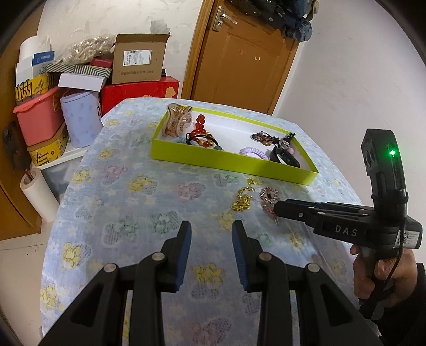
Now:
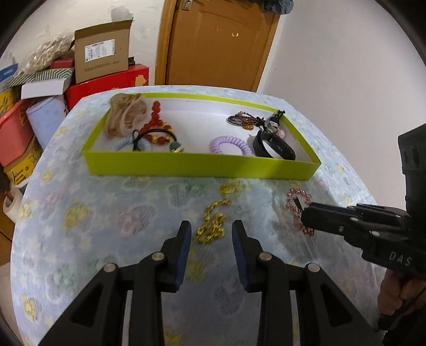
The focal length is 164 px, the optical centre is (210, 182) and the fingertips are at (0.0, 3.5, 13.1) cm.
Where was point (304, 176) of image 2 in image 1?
[305, 182]
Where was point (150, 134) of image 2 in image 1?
[197, 138]
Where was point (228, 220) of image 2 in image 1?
[253, 200]
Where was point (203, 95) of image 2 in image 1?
[232, 114]
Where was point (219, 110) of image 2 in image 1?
[246, 128]
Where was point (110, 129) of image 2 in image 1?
[167, 129]
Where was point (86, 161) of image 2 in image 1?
[151, 147]
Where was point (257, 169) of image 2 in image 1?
[272, 171]
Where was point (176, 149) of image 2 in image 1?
[219, 150]
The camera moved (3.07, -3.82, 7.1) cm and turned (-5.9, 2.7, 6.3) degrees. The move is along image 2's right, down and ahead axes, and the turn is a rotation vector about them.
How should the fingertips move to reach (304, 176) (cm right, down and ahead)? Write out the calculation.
In image 1: (305, 182)
Lens distortion: too large to triangulate
Depth by eye ≈ 19.1 cm
Right of the camera ≈ 12.5 cm
Down from the camera ≈ -0.7 cm
Offset = (right, down, depth) − fingertips = (12.5, -0.7, 19.1) − (0.0, 3.5, 13.1) = (12.5, -4.2, 6.0) cm
Between the fingers? no
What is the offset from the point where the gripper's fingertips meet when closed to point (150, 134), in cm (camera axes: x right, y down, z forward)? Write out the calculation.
In image 1: (197, 138)
Lens distortion: too large to triangulate
Depth by eye ≈ 18.7 cm
Right of the camera ≈ -7.5 cm
Down from the camera ≈ -5.9 cm
Offset = (right, down, depth) − fingertips = (-7.5, -5.9, 18.7) − (0.0, 3.5, 13.1) = (-7.5, -9.4, 5.6) cm
Between the fingers? no
